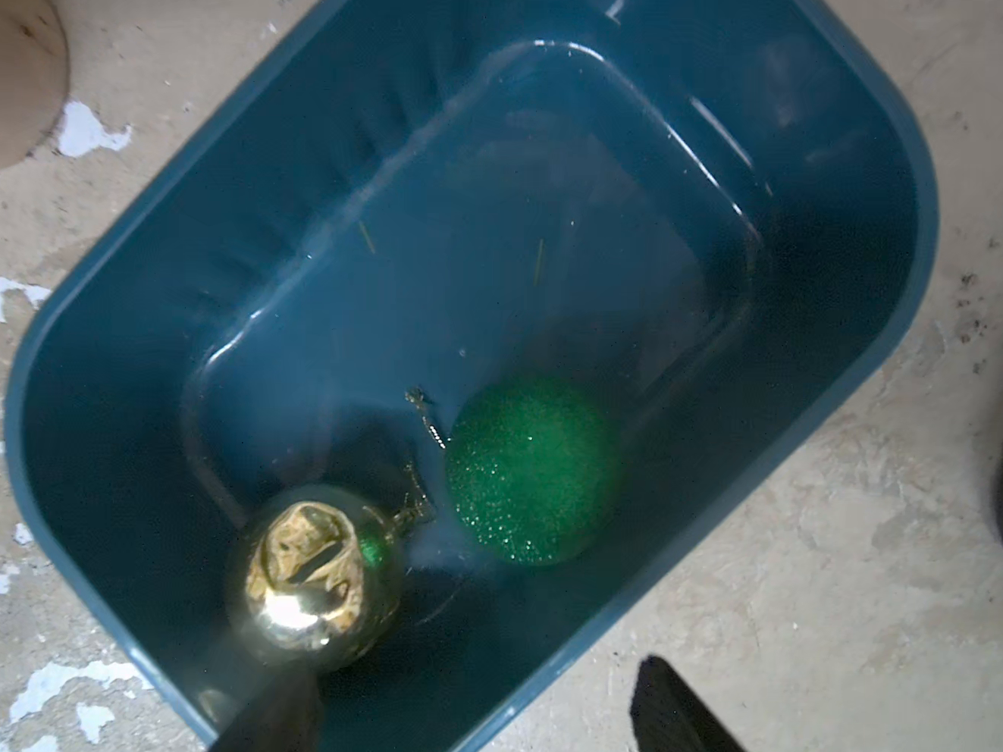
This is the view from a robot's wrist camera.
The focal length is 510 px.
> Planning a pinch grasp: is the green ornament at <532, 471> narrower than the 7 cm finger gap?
yes
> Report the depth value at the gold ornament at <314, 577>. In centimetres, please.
15.3 cm
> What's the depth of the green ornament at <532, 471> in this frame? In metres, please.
0.147 m
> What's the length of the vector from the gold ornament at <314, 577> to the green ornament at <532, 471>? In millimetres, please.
72 mm
